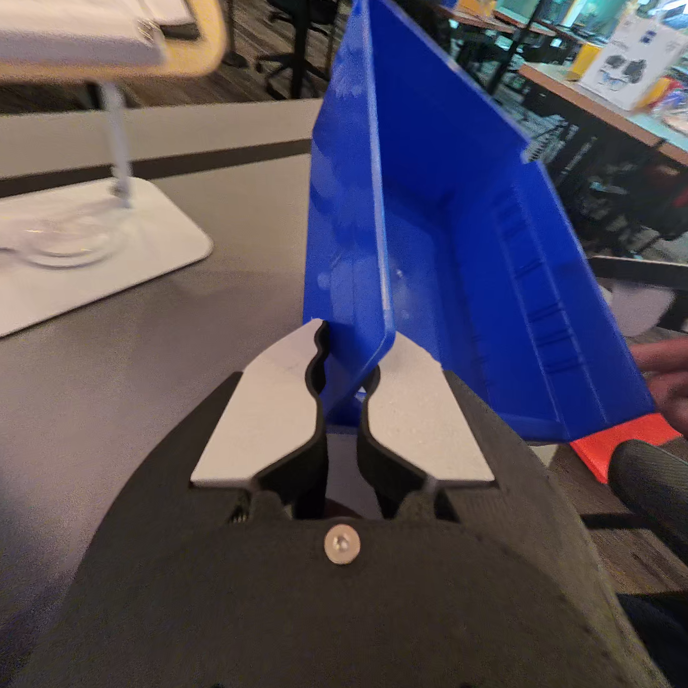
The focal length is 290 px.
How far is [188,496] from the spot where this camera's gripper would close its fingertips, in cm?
9.8

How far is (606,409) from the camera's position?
0.641ft

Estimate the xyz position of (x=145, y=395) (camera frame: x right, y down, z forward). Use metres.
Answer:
(-0.164, 0.042, 0.238)

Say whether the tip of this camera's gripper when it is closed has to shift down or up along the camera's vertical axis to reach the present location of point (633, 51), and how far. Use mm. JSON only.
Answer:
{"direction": "up", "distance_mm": 1138}

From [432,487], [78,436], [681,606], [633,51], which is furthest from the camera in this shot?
[633,51]

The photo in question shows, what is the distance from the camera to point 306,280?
17.8 cm

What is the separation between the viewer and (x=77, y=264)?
27.9cm

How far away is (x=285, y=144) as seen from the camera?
0.52m

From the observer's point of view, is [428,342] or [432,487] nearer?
[432,487]

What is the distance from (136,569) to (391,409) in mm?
61

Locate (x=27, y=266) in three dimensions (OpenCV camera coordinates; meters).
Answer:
(-0.294, -0.072, 0.268)

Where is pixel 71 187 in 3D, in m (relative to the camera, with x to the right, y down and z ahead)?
(-0.314, -0.181, 0.333)

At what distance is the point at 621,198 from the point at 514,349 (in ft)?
8.17

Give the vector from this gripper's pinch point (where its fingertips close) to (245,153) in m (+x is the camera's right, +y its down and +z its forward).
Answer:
(-0.161, -0.300, 0.328)

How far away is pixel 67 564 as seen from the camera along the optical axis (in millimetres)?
176

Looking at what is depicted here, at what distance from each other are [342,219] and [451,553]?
5.47 inches

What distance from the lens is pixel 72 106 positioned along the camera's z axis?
60.99 inches

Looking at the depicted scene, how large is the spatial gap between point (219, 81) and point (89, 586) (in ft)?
10.10

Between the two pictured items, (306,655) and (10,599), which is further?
(10,599)

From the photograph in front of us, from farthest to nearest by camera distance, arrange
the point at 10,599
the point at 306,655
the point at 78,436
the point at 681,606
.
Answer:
the point at 681,606
the point at 78,436
the point at 10,599
the point at 306,655

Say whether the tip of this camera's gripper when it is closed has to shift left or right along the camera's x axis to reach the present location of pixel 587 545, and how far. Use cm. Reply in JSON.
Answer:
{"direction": "right", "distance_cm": 4.4}

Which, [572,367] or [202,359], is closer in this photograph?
[572,367]

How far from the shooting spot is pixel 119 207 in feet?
1.08

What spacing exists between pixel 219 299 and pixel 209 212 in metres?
0.15

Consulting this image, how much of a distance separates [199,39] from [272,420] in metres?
0.32

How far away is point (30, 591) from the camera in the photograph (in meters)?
0.17

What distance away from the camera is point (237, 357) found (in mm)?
276
